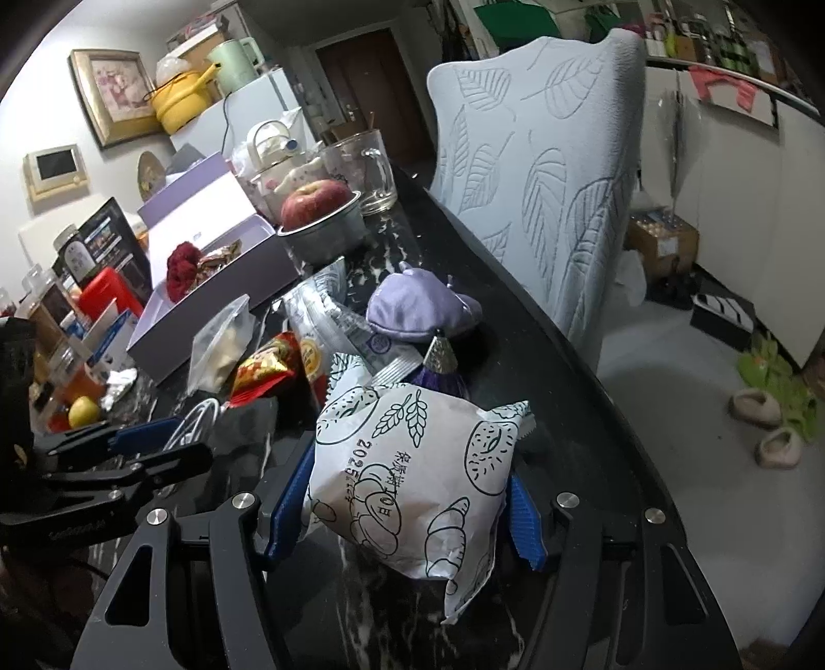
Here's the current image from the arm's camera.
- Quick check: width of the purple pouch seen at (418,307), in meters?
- 0.052 m
